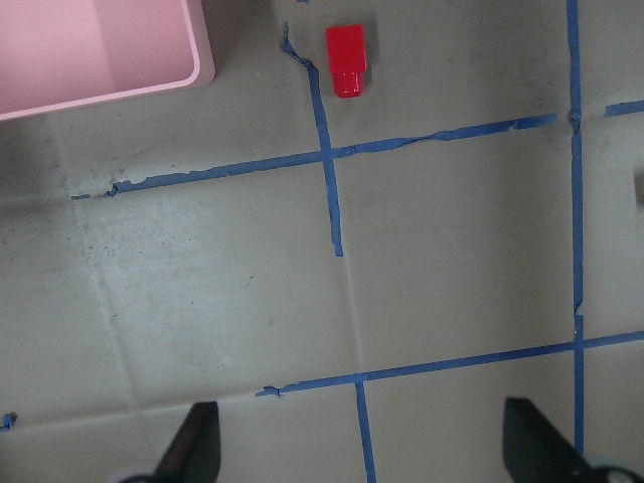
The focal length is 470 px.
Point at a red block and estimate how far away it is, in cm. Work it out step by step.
Location: (347, 59)
Endpoints: (329, 63), (367, 59)
Apparent span = √((367 − 329)² + (63 − 59)²) = 38 px
True span ≈ 3.3 cm
Depth = focal length × true span / apparent span = 470 × 3.3 / 38 = 40.8 cm
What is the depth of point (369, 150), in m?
0.448
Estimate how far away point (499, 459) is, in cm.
53.4
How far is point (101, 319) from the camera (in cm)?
48.5
